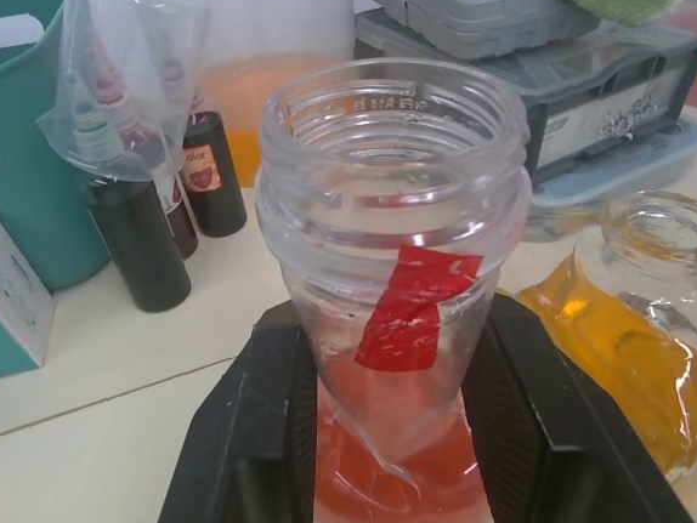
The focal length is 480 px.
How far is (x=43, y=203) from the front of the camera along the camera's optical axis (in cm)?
26.5

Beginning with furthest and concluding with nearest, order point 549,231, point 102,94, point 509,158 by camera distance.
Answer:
point 549,231 > point 102,94 > point 509,158

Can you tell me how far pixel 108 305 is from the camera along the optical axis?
30.1cm

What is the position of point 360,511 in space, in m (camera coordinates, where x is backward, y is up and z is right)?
(-0.093, -0.049, 0.002)

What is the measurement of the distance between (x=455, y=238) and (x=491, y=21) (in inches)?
11.18

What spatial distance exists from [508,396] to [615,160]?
0.32 meters

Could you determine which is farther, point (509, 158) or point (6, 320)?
point (6, 320)

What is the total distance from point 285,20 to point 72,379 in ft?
0.86

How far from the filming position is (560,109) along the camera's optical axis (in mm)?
285

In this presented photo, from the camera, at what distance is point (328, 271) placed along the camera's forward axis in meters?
0.06

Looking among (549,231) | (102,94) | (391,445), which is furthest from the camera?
(549,231)

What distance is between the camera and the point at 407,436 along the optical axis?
3.38 inches

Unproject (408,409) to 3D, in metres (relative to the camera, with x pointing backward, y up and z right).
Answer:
(-0.078, -0.024, 0.010)

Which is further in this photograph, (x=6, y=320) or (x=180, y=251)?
(x=180, y=251)

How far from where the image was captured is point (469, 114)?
0.07m

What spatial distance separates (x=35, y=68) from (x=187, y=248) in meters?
0.14

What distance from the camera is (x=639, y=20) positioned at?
0.953 feet

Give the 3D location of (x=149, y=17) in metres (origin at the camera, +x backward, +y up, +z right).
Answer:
(-0.227, 0.119, -0.097)

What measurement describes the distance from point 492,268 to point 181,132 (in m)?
0.24

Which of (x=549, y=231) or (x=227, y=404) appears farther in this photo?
(x=549, y=231)

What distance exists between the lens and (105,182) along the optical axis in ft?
0.80

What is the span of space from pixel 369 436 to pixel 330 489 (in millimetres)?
18

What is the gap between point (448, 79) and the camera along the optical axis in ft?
0.24
